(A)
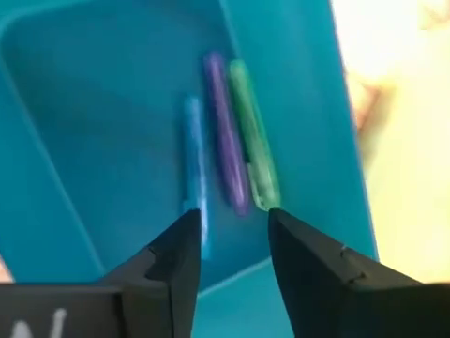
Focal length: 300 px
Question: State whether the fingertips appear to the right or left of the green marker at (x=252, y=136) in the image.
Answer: left

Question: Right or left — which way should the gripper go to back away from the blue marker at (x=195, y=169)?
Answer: right

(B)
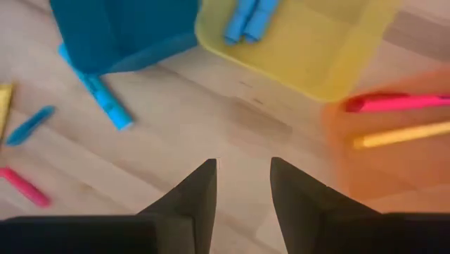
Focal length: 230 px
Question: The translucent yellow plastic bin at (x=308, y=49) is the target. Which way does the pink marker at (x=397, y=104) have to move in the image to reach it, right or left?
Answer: left

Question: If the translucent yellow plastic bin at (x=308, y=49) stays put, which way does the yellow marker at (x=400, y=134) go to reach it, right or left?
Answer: left

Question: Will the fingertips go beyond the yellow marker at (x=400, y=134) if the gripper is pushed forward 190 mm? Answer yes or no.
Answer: yes

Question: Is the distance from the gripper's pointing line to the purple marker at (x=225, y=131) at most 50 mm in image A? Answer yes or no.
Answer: yes

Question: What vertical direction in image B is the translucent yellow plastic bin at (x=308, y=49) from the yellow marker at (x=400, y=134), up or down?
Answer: up

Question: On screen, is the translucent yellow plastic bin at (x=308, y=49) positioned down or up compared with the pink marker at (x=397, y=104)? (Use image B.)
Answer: up

